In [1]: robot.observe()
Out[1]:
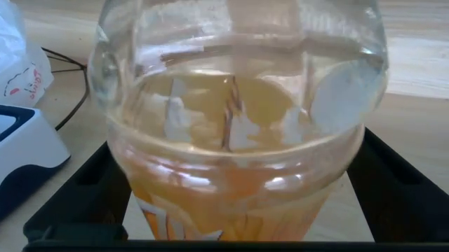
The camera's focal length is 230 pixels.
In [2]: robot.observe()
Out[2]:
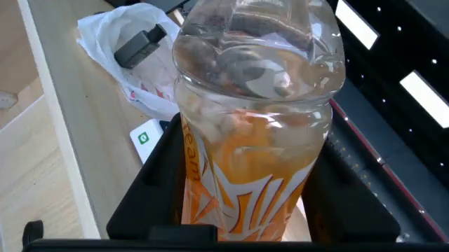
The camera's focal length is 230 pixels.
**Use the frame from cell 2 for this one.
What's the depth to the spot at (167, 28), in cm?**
66.7 cm

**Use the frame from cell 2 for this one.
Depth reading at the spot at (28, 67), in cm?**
109.7 cm

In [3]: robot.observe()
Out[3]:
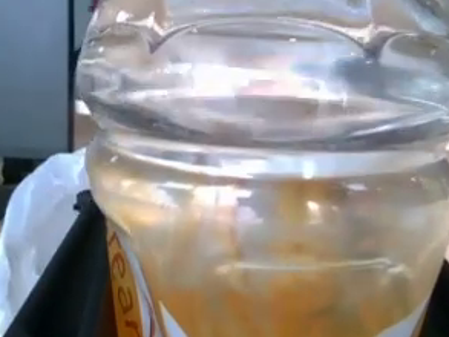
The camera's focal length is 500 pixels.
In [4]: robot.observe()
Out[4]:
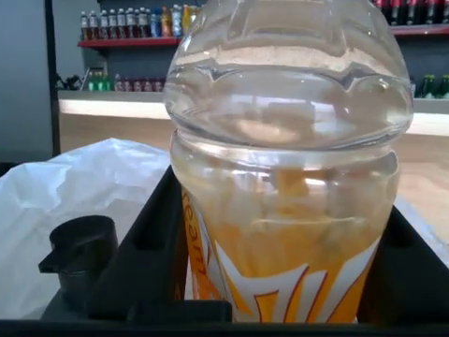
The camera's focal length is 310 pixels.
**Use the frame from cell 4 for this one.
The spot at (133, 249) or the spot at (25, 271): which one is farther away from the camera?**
The spot at (25, 271)

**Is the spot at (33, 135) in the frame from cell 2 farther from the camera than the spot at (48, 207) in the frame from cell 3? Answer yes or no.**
No

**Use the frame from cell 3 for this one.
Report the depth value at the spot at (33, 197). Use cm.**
48.1 cm

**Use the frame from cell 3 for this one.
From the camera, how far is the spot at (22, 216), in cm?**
46.6 cm

